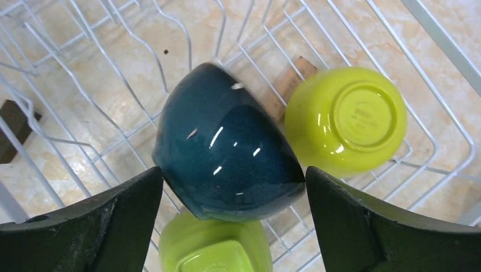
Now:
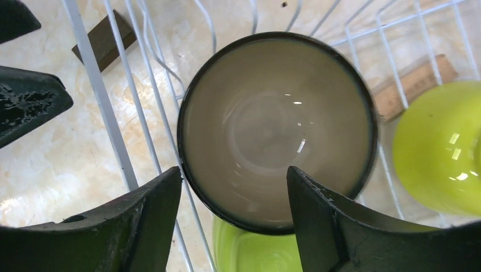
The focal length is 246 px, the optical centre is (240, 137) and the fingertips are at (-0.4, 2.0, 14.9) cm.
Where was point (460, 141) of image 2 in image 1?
[322, 119]
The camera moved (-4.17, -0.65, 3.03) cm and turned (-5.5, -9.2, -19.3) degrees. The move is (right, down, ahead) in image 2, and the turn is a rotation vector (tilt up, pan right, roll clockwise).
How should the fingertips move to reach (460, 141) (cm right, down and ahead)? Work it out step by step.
Match in image 1: (322, 119)
Lens distortion: small
Without the rotation = (322, 119) rotated by (5.5, 9.2, 19.3) degrees = (374, 131)
Disparity in x = 374 - 460 = -86 px
Pixels from centre = 374 - 240 = 134 px
Depth = (focal length * move right - pixels from centre * move ahead) / disparity = (246 * (-4.17) - 134 * 3.03) / (-86) = (-1025.82 - 406.02) / (-86) = -1431.84 / (-86) = 16.6 cm
Right of the camera ≈ 15.1 cm
Down from the camera ≈ 0.3 cm
Offset = (right, down, depth) - fingertips = (15.1, 0.3, 16.6) - (-0.4, 2.0, 14.9) = (15.5, -1.7, 1.7) cm
If I closed now, would that point be between the fingertips? no
